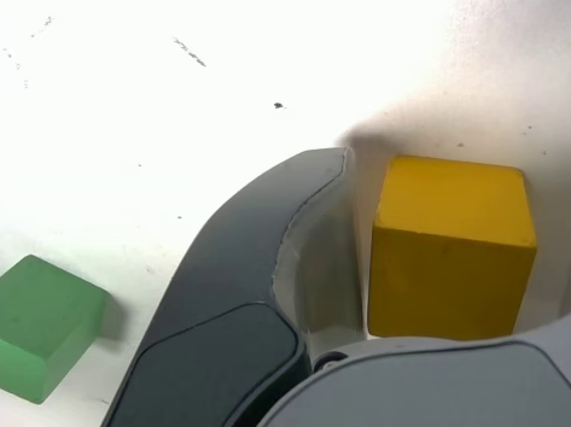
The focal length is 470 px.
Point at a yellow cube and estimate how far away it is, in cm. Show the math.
Pixel: (453, 246)
Endpoints: (372, 245), (536, 252)
Span in the image = sqrt((536 - 372)**2 + (252 - 245)**2) = 164 px
Real span ~ 3.9 cm
Distance = focal length * real span / span in the image = 470 * 3.9 / 164 = 11.2 cm
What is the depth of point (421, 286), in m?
0.121
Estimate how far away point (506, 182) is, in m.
0.137
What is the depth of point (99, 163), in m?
0.179
